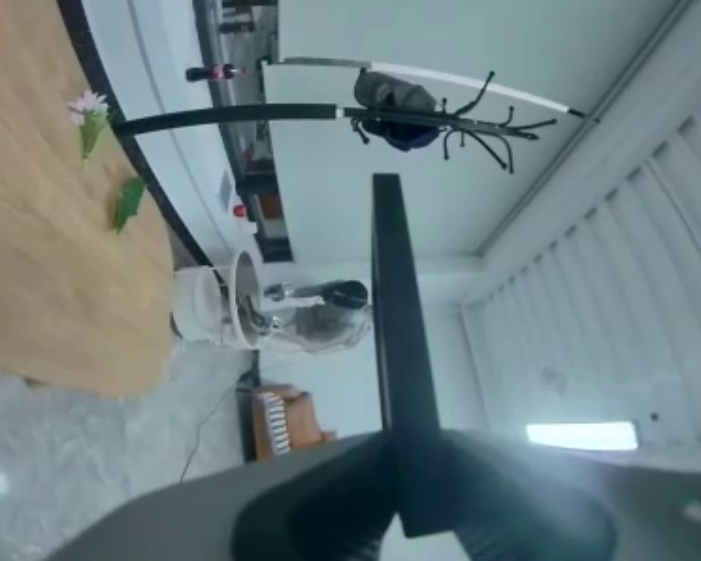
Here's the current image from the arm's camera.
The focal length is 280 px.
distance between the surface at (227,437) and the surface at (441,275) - 2.4 m.
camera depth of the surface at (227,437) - 2.0 m.
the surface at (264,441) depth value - 2.3 m.
